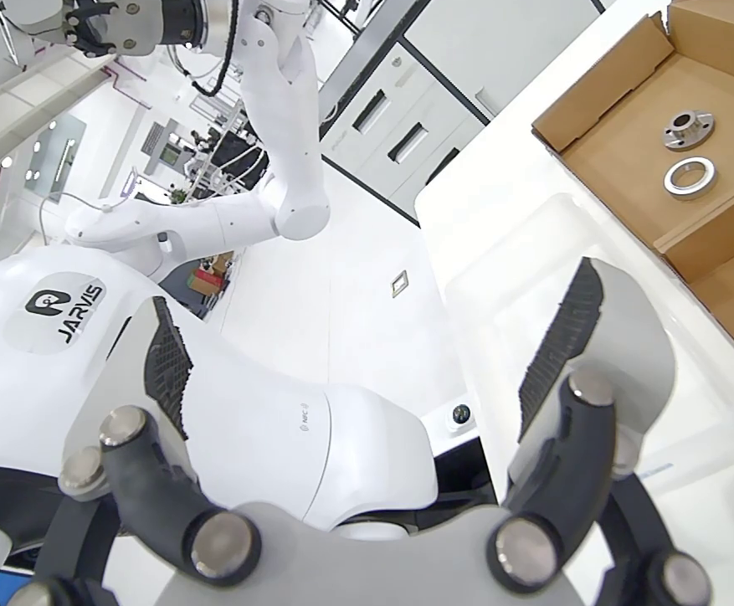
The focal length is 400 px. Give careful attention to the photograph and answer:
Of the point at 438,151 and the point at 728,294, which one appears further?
the point at 438,151

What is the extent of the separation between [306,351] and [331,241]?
1.088m

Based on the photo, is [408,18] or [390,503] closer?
[390,503]

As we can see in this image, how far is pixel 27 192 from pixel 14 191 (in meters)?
0.143

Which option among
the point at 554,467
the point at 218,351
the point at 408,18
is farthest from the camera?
the point at 408,18

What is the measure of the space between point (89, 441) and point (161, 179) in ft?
21.593

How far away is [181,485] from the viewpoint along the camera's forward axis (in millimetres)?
68

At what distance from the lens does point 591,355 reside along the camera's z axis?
0.255ft

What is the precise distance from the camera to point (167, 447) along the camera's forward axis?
0.082 meters

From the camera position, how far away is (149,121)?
550.0cm

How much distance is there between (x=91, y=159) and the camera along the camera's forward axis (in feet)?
18.093

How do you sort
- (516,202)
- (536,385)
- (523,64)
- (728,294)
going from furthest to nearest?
(523,64), (516,202), (728,294), (536,385)

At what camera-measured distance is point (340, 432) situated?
53.2 cm

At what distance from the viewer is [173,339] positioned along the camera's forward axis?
0.111 metres

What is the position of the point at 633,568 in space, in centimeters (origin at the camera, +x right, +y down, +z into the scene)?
(4.5, 4.5, 6.7)

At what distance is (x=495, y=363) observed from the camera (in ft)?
1.816

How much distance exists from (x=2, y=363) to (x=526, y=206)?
0.665 m

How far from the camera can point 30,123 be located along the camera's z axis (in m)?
4.520

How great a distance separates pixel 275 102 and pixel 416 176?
0.653m

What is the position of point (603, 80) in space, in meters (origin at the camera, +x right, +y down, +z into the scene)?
(0.337, -0.319, 0.536)

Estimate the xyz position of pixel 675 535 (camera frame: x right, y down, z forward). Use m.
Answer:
(0.255, 0.195, 0.323)

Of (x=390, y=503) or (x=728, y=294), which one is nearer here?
(x=728, y=294)

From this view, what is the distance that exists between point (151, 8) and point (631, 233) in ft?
1.791
